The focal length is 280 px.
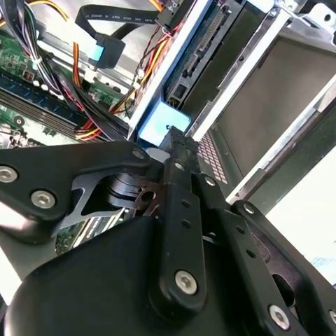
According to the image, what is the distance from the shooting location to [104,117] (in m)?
0.241

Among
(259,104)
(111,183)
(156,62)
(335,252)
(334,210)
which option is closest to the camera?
(111,183)

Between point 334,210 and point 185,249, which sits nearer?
point 185,249

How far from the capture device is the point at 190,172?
0.121 meters

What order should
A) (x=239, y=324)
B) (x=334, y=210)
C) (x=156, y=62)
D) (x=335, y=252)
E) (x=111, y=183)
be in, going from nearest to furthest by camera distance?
(x=239, y=324) → (x=111, y=183) → (x=156, y=62) → (x=334, y=210) → (x=335, y=252)

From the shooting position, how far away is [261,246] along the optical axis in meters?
0.105

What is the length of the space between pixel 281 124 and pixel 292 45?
0.276ft

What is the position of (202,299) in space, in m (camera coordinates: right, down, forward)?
(0.008, 0.029, 0.062)

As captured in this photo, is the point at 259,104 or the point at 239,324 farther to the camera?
the point at 259,104

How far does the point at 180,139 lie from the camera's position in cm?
14.9

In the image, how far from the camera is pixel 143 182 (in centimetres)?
11.4

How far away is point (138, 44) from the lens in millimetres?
286

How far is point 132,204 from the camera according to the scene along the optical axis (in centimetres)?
11.6

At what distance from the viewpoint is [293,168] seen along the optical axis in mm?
167

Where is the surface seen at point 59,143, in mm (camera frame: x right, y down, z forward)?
(-130, -30, 325)

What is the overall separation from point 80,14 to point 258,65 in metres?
0.210

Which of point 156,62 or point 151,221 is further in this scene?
point 156,62

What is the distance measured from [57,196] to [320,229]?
0.454 meters

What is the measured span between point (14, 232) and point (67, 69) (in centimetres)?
26.2

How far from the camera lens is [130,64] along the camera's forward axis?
296mm

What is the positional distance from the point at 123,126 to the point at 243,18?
136 mm

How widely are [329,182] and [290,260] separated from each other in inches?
13.49

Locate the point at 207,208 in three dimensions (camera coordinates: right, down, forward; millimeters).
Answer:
(15, 15, 104)
